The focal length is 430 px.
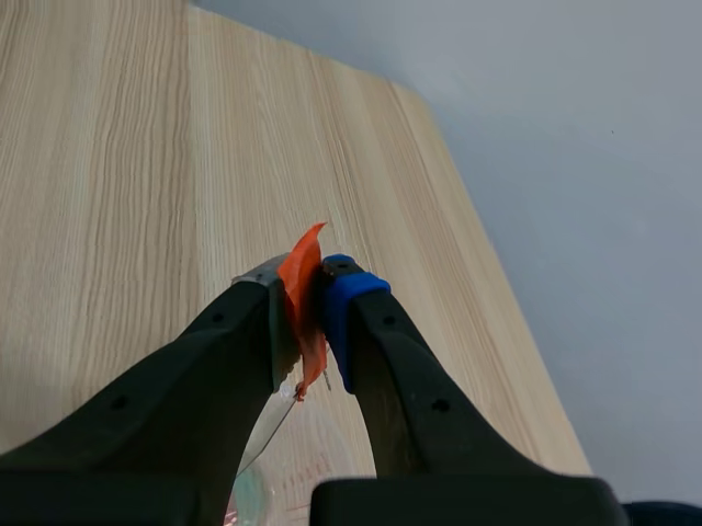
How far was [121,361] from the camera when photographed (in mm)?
278

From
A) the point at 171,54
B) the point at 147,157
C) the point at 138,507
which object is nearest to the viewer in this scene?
the point at 138,507

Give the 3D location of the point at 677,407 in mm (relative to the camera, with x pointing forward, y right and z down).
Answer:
(998, 754, 347)

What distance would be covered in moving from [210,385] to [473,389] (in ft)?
1.297

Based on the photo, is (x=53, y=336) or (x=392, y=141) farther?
(x=392, y=141)

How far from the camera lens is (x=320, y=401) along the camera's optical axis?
337 mm

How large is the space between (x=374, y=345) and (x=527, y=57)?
0.688m

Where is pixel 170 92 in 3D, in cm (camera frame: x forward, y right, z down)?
(43.0, -18.9, -17.0)

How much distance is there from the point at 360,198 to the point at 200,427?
17.21 inches

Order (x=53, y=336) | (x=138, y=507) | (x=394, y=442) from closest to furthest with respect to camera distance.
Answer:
(x=138, y=507) < (x=394, y=442) < (x=53, y=336)

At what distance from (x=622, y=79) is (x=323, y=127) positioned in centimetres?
44.7

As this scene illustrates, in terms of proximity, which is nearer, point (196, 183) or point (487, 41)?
point (196, 183)

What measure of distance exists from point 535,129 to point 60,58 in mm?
646

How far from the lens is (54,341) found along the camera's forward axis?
264mm

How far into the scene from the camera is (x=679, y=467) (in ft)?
3.717

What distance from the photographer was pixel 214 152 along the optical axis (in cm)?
41.9

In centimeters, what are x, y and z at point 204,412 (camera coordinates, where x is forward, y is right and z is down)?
(7.5, -2.7, 2.7)

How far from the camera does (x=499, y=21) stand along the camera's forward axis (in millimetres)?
619

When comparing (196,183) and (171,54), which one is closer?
(196,183)

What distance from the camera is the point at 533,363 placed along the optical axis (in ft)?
1.642

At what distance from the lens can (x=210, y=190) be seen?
392 millimetres

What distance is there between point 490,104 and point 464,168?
0.405 ft

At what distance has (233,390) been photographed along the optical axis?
3.34 inches
